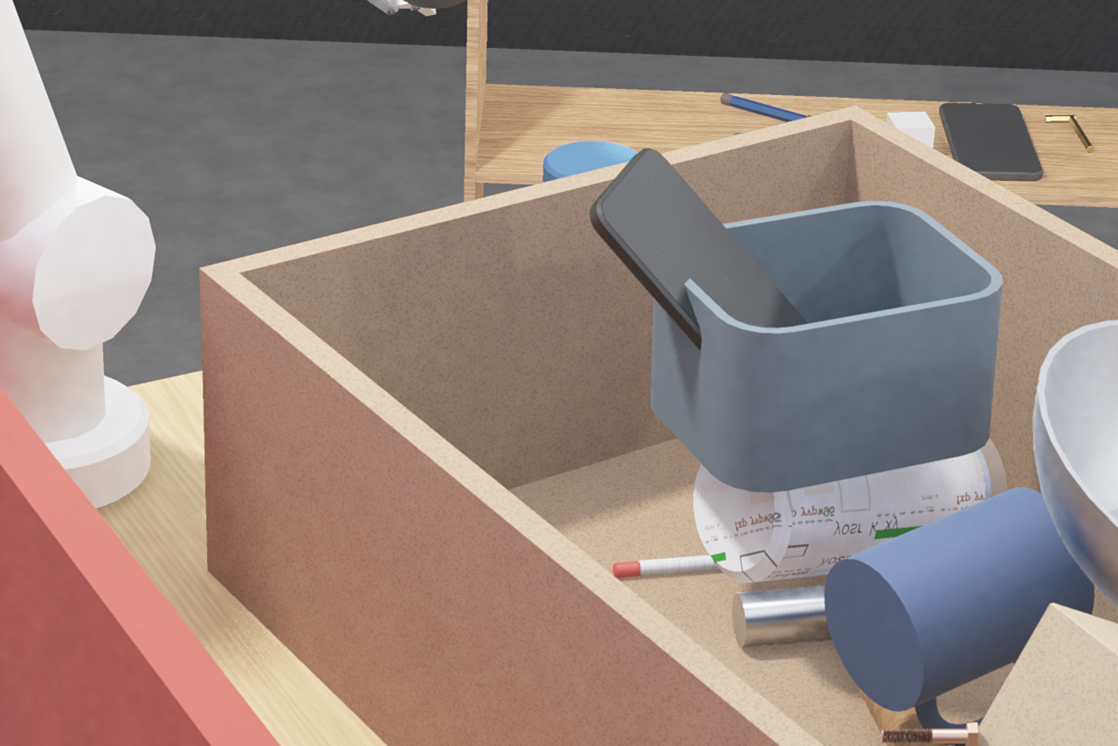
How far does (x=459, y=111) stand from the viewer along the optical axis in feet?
13.88

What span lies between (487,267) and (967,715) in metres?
0.33

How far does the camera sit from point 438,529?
1300 millimetres

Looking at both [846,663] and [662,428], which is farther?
[662,428]

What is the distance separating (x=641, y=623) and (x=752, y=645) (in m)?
0.29

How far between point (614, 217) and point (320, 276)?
160 millimetres

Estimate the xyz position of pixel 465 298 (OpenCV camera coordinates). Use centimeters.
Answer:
(-4.7, -3.8, 152.5)

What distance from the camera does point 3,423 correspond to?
114.7 centimetres

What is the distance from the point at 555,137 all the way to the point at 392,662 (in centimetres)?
126.9

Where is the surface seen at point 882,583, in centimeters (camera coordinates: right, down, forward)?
(14.0, 9.1, 130.8)

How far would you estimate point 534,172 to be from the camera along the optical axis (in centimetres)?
252.6

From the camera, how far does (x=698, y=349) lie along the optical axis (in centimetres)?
140.8

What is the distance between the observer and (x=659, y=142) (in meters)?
2.59

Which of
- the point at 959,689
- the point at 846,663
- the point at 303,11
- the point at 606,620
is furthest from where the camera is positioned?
the point at 303,11

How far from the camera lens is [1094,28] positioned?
4403mm

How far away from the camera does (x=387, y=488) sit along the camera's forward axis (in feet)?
4.37

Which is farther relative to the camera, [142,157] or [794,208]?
[142,157]
